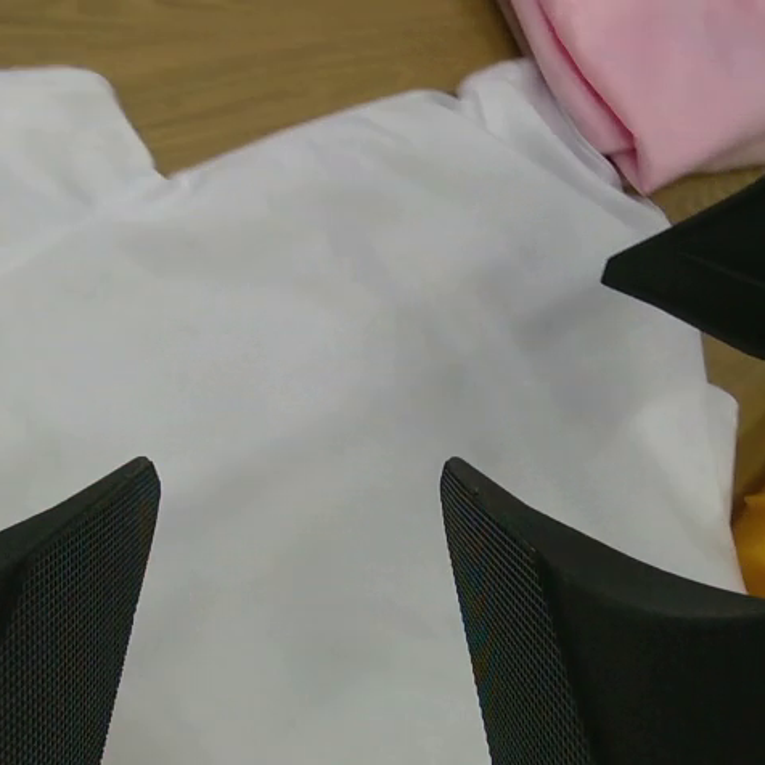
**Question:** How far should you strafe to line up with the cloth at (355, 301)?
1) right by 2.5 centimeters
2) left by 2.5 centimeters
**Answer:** 1

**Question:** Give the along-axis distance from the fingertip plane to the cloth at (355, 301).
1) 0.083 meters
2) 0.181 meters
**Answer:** 2

